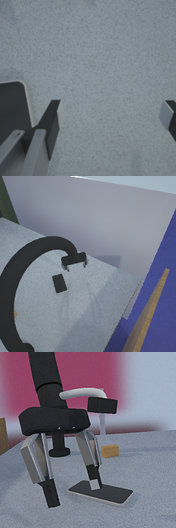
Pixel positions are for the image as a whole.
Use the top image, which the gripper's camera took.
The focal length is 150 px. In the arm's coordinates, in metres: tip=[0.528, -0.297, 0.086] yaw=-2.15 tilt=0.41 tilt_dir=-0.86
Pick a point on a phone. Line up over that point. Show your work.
Phone: pixel (1, 115)
Going straight down, the gripper lands at: (101, 98)
Error right in the picture ≈ -0.123 m
Error up in the picture ≈ -0.016 m
Picture right, in the arm's axes = (cos(yaw), sin(yaw)) = (cos(-2.15), sin(-2.15)) = (-0.547, -0.837)
Picture up, in the arm's axes = (-sin(yaw), cos(yaw)) = (0.837, -0.547)
Move = error right × picture right + error up × picture up = -0.123 × (-0.547, -0.837) + (-0.016) × (0.837, -0.547) = (0.054, 0.112) m
Target = tip + move = (0.528, -0.297) + (0.054, 0.112) = (0.582, -0.185) m
Length of the move = √(0.054² + 0.112²) = 0.124 m
Lined up already (within 0.02 m)? 0.124 ≥ 0.02, so no
